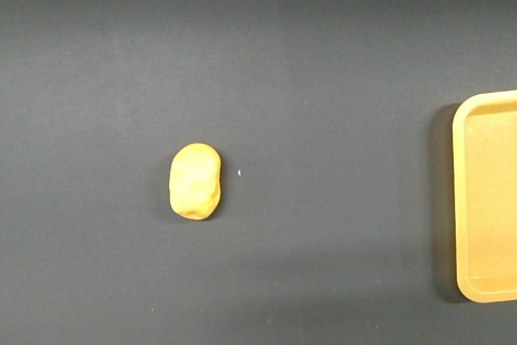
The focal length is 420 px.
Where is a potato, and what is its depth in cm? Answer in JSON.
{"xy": [195, 181], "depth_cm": 50.8}
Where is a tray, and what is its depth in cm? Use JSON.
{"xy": [512, 192], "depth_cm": 54.2}
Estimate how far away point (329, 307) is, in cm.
57.2
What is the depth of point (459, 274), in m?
0.53
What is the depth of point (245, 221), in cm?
55.9
